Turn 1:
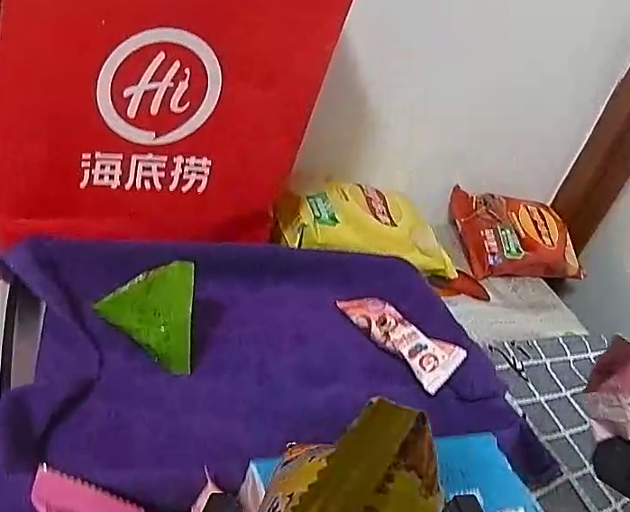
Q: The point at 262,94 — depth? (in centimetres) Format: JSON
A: {"result_cm": 38.2}
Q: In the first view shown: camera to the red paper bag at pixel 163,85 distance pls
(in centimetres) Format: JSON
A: {"result_cm": 35.3}
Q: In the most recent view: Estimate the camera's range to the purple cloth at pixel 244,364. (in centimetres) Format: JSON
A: {"result_cm": 37.6}
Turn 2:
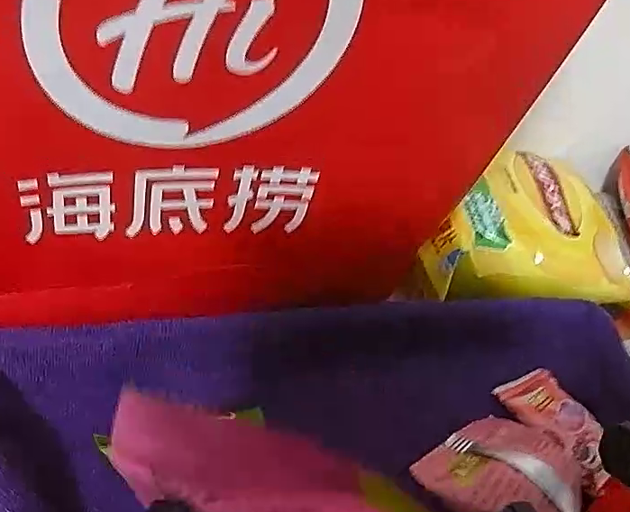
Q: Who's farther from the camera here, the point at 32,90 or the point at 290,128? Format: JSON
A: {"result": "point at 290,128"}
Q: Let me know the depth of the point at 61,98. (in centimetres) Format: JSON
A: {"result_cm": 13.0}
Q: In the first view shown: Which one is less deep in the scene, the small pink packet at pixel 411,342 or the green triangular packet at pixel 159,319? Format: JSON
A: {"result": "green triangular packet"}
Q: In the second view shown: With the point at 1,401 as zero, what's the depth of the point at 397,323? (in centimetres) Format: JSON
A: {"result_cm": 6.9}
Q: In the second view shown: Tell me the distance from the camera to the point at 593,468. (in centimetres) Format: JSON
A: {"result_cm": 21.7}
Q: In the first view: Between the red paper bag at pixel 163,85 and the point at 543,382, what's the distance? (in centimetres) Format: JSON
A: {"result_cm": 40.1}
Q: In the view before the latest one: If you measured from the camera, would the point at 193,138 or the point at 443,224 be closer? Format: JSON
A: {"result": "point at 193,138"}
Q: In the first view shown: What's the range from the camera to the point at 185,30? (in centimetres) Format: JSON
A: {"result_cm": 33.5}
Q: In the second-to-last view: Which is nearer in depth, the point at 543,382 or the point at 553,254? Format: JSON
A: {"result": "point at 543,382"}
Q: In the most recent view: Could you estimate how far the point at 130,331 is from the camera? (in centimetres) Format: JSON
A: {"result_cm": 19.7}
